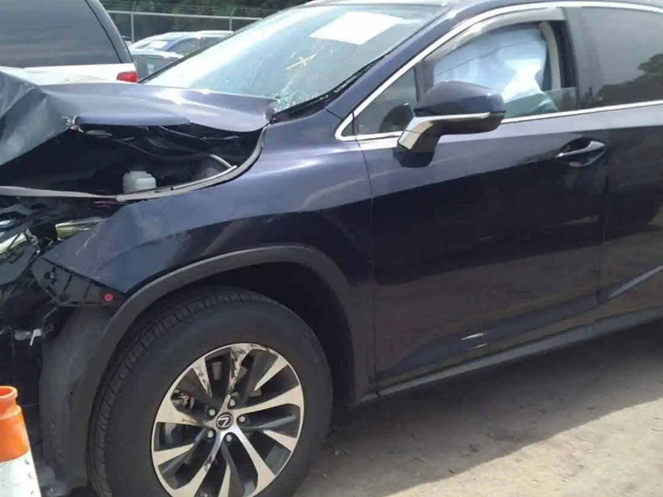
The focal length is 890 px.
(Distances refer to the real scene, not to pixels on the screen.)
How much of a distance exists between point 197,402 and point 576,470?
1.62 m

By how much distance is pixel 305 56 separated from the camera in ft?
12.0

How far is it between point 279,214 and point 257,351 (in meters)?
0.46

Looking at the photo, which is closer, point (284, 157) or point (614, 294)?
point (284, 157)

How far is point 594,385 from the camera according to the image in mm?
4380

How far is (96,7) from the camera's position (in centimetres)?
706

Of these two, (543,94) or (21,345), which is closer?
(21,345)

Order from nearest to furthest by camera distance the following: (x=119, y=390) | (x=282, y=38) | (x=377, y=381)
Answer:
(x=119, y=390), (x=377, y=381), (x=282, y=38)

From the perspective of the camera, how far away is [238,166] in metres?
2.94

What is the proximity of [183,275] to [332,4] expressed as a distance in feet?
6.38

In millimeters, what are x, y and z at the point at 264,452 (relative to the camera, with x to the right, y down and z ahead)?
(-230, 704, 3045)

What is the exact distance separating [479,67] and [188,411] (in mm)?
1801

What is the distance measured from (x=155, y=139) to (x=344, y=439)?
164cm

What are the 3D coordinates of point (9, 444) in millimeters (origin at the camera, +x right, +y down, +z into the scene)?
(-738, 449, 2028)

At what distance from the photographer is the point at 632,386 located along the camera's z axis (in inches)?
172

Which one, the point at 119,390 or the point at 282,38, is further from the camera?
the point at 282,38

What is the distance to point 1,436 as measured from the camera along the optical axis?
6.63ft

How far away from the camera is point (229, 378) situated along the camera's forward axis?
2.89m

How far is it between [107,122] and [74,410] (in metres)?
0.87

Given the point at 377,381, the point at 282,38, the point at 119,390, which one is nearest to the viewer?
the point at 119,390

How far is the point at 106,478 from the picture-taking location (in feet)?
8.84

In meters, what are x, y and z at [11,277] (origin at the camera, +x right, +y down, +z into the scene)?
(-0.93, 0.09, 2.57)

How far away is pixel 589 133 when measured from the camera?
3.74 metres
